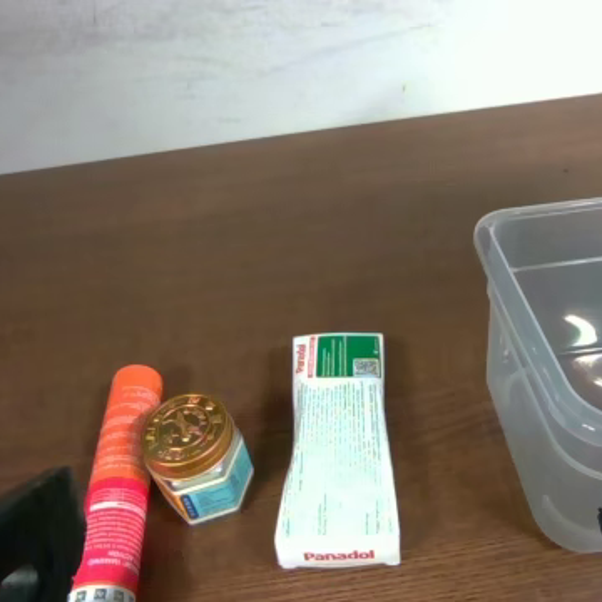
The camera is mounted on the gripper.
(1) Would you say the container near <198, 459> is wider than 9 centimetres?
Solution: Nope.
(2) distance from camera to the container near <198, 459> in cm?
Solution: 23.0
